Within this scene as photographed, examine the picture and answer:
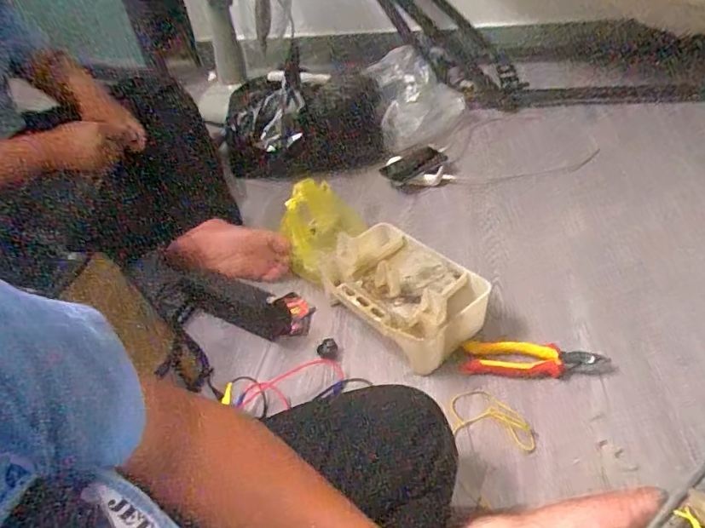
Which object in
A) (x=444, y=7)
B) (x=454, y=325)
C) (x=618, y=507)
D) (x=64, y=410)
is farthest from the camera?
(x=444, y=7)

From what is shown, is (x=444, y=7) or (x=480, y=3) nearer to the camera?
(x=444, y=7)

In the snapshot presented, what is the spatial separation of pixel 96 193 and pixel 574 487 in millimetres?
945

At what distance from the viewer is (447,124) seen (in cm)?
130.3

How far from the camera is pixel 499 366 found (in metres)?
0.721

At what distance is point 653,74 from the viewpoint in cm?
121.0

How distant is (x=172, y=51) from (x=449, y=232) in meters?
1.248

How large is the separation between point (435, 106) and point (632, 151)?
0.495 metres

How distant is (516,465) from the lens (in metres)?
0.620

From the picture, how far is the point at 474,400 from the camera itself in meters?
0.700

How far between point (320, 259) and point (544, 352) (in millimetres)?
407

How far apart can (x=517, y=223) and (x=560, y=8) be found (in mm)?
950

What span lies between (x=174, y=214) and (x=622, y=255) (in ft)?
3.010

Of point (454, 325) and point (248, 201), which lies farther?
point (248, 201)

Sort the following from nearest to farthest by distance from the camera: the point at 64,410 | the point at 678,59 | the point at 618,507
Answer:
the point at 64,410 → the point at 618,507 → the point at 678,59

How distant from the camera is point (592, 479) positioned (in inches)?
23.65

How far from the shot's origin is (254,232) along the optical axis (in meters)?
0.918

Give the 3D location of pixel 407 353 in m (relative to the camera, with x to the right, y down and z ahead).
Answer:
(0.079, 0.131, 0.717)

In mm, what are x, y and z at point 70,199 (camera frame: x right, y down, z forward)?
(-546, -125, 955)

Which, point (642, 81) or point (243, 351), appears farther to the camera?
point (642, 81)

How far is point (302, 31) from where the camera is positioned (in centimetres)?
167.8

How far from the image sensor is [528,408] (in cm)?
67.9

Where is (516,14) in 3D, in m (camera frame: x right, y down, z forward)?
(0.532, -0.811, 1.604)
